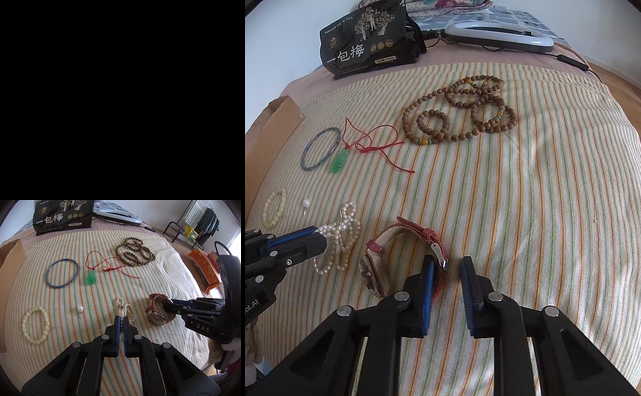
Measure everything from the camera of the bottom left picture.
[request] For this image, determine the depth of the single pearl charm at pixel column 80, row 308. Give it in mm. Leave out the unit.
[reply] 124
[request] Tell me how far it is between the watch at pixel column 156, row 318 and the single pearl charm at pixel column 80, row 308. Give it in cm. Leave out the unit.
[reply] 12.1
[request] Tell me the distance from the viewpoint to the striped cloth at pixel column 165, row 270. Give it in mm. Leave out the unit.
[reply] 236
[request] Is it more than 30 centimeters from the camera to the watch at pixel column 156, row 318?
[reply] No.
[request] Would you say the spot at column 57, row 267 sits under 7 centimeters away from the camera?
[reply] No.
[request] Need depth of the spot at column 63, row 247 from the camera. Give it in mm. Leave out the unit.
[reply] 176
